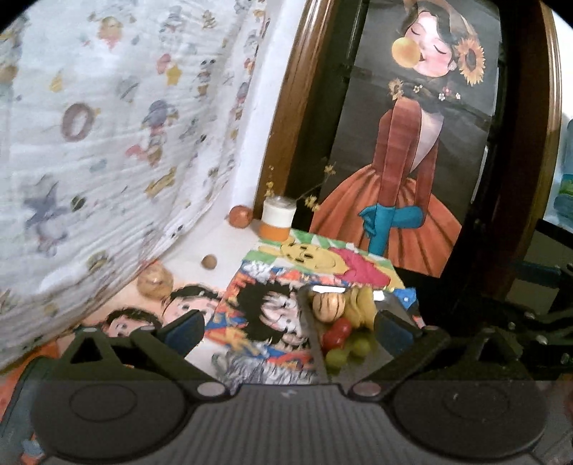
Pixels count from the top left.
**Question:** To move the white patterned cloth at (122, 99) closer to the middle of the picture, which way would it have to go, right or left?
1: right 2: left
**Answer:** 1

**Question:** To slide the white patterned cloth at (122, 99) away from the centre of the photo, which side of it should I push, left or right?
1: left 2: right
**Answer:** 2

